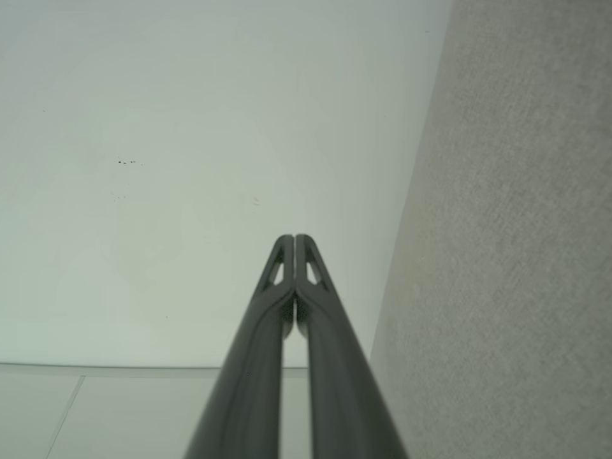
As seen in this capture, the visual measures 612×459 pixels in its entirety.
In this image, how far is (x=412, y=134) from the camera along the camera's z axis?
574 millimetres

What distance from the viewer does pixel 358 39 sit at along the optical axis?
0.49m

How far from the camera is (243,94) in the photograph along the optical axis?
53.0 centimetres

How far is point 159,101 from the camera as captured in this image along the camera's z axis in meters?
0.53

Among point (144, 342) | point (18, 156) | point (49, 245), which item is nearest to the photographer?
point (18, 156)

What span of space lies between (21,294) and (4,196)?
0.893 ft

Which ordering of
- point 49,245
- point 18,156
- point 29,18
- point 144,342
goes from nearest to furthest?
1. point 29,18
2. point 18,156
3. point 49,245
4. point 144,342

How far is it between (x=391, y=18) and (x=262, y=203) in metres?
0.38

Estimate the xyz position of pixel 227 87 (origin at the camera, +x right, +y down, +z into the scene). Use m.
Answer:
(-0.134, -0.243, 0.523)

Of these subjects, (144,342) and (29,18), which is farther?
(144,342)

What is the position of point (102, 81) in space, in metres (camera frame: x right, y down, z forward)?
(-0.346, -0.252, 0.504)

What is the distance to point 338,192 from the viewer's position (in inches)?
25.03

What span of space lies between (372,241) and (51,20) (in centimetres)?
68.1

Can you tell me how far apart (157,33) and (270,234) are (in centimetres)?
40.7

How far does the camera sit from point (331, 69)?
0.51m

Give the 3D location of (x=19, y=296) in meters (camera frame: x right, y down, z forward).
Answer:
(-0.697, 0.164, 0.706)

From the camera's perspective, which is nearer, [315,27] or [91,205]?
[315,27]

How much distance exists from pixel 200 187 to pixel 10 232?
430mm

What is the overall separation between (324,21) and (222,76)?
0.18m

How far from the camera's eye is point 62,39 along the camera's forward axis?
46.3cm

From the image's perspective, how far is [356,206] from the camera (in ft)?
2.15

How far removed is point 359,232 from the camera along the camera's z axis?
0.67 metres

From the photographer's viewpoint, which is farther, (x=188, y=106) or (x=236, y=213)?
(x=236, y=213)
